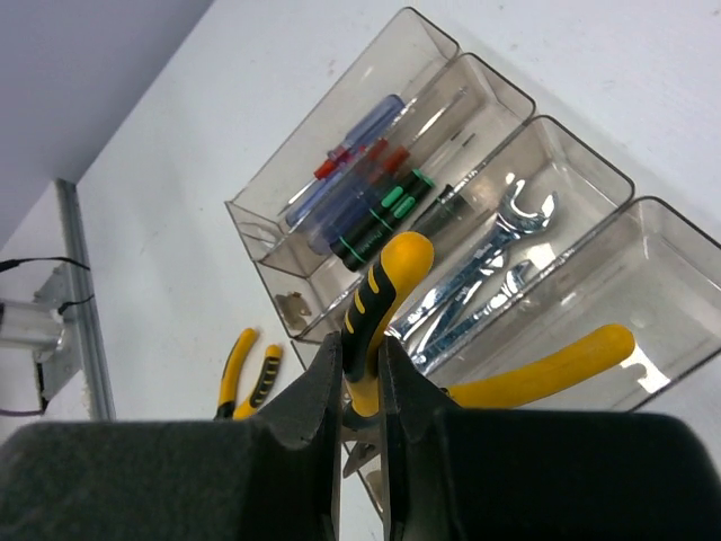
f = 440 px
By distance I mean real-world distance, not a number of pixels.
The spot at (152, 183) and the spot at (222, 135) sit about 142 millimetres from each other.
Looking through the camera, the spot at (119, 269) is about 599 millimetres away.
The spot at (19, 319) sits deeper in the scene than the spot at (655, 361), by 328 millimetres.
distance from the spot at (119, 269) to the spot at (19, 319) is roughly 139 millimetres
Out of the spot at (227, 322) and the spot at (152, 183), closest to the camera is the spot at (227, 322).
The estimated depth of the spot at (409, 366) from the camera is 109 millimetres.
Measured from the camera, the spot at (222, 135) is 536 millimetres away.
